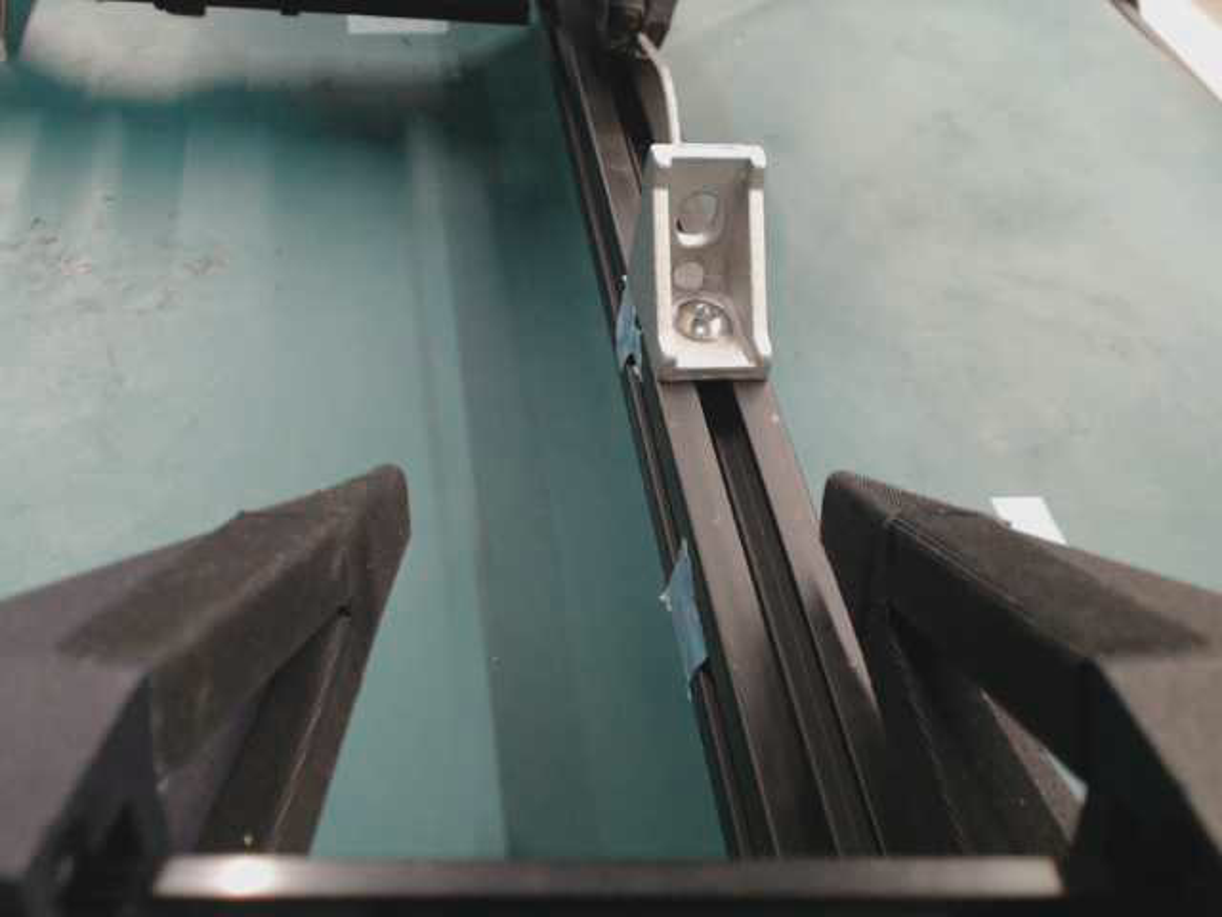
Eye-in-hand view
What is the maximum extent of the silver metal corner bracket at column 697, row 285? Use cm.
End to end, the silver metal corner bracket at column 697, row 285 spans about 3.8 cm.
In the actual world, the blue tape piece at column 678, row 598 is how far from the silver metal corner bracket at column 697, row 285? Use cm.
The distance from the blue tape piece at column 678, row 598 to the silver metal corner bracket at column 697, row 285 is 5.7 cm.
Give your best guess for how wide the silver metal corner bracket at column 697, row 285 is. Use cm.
The physical width of the silver metal corner bracket at column 697, row 285 comes out to 2.3 cm.
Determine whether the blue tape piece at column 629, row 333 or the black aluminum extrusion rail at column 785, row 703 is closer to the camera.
Weighing the blue tape piece at column 629, row 333 against the black aluminum extrusion rail at column 785, row 703 for camera distance, the nearer is the black aluminum extrusion rail.
